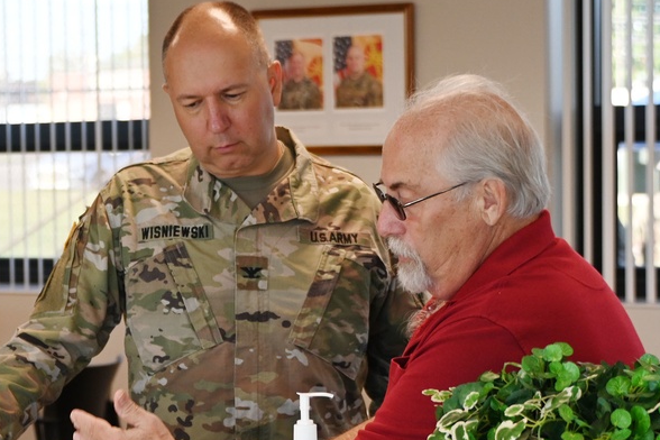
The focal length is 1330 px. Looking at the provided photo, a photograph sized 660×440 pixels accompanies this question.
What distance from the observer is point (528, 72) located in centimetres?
646

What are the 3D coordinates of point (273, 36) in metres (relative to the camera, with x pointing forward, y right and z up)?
(6.94, -0.30, 0.96)

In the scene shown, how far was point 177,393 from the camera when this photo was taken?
9.74 feet

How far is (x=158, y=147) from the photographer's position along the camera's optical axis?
285 inches

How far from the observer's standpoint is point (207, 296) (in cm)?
298

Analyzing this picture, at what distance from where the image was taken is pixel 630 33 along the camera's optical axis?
21.0 ft

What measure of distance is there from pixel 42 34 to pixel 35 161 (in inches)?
29.3

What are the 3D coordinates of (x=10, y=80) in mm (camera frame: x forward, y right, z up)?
(7927, -1909, 835)

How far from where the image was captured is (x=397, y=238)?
7.27 ft

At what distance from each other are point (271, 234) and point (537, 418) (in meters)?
1.49

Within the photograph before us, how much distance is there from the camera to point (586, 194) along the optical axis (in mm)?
6435

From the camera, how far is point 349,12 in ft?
22.1

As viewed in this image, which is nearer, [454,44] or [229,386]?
[229,386]

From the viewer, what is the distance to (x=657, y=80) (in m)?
6.36

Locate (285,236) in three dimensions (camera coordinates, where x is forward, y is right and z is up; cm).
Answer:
(301, -10, -4)

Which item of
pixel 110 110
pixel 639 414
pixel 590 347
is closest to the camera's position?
pixel 639 414

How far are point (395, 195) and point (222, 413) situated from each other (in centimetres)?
95

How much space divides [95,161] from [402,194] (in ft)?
18.6

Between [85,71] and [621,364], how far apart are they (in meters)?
6.39

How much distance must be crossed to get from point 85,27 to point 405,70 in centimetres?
208

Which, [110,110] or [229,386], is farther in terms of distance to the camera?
[110,110]

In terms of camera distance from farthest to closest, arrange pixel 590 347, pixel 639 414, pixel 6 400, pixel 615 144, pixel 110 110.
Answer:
pixel 110 110 > pixel 615 144 > pixel 6 400 > pixel 590 347 > pixel 639 414

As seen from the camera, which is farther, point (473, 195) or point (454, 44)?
point (454, 44)
